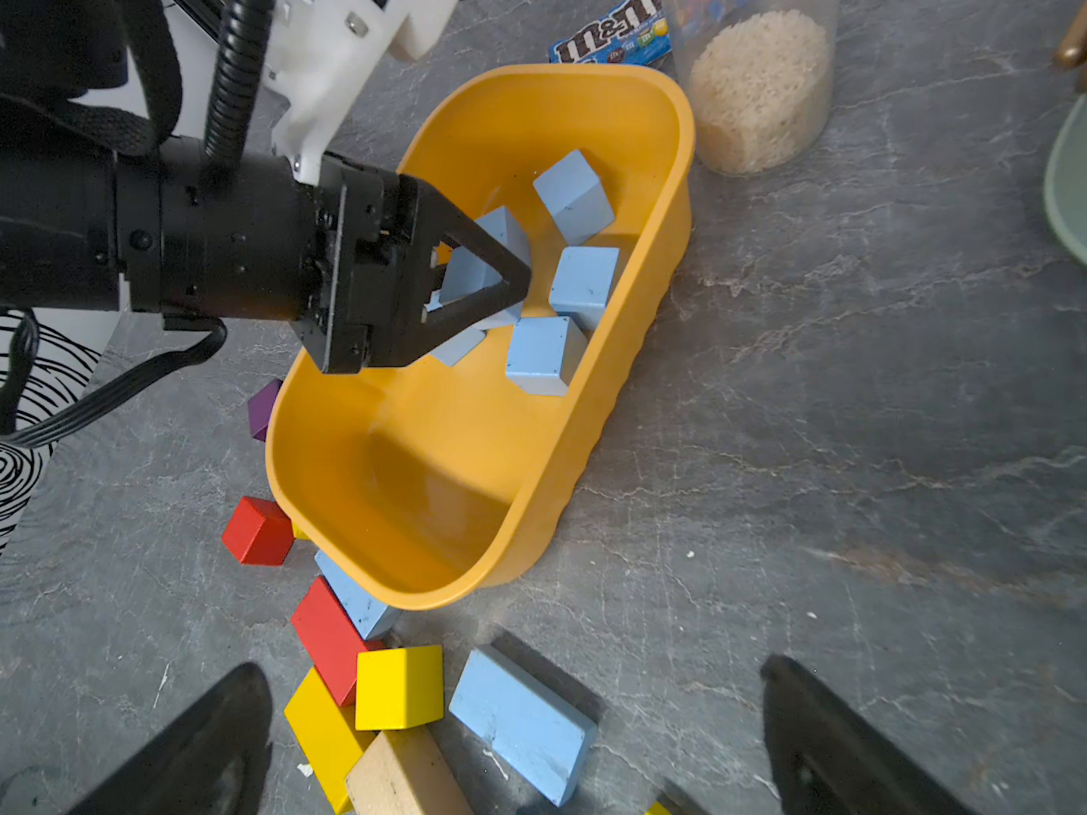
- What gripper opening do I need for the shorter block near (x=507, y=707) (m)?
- 0.033 meters.
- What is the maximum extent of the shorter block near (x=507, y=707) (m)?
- 0.062 meters.
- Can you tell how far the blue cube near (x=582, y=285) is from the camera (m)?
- 0.244 meters.
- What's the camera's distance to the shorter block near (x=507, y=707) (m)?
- 0.217 meters.
